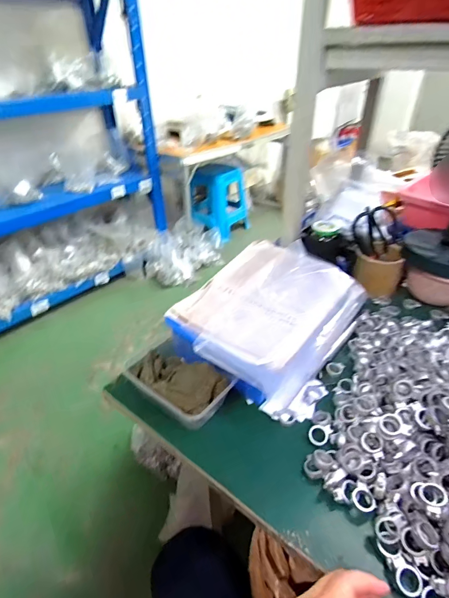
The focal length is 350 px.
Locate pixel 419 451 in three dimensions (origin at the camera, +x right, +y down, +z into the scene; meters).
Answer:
(0.230, 0.179, 0.418)

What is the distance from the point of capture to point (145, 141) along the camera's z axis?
1951mm

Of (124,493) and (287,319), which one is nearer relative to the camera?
(287,319)

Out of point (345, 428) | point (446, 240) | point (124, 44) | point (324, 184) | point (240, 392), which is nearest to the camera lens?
point (345, 428)

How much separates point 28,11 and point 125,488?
2.087 meters

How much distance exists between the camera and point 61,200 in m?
1.794

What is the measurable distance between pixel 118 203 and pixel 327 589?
222.5cm

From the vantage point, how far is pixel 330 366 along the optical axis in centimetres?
60.2

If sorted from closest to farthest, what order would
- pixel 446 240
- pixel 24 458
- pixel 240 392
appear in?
pixel 240 392 → pixel 446 240 → pixel 24 458

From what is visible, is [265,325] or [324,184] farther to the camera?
[324,184]

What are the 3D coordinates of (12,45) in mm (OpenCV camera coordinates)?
(-1012, -1210, 1635)

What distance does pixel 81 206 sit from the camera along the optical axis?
6.267 ft

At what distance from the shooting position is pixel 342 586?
288 millimetres

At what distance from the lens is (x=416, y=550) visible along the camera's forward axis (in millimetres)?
372

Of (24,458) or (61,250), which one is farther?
(61,250)

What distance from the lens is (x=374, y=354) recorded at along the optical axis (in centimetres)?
59.2

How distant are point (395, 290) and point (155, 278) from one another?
1.601 metres

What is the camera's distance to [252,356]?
0.501 meters

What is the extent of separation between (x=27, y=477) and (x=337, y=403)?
3.761 feet

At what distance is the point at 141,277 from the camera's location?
212.0cm

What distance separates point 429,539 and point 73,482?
3.703 ft

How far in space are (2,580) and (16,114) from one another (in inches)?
75.29

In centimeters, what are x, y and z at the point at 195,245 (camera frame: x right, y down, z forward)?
(-19.1, -35.2, 228.1)
